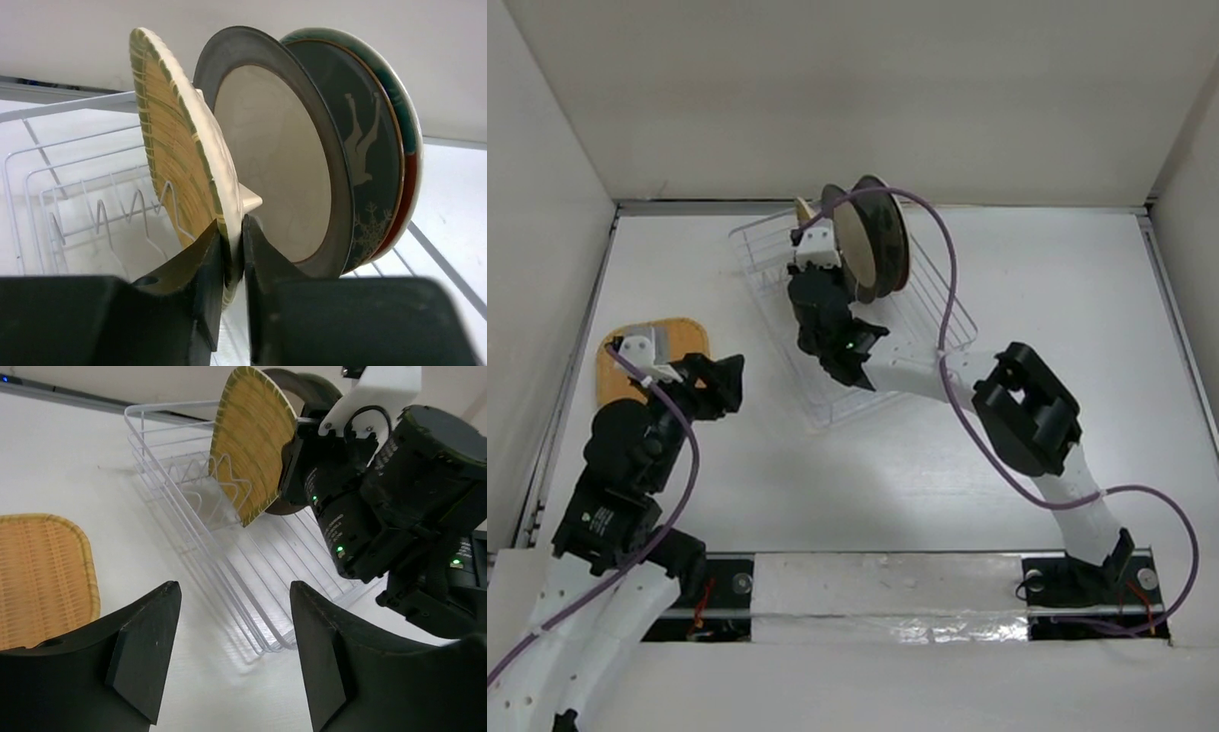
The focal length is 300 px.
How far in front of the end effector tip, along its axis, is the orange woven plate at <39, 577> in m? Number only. 0.123
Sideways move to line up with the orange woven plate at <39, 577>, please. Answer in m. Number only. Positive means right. -0.245
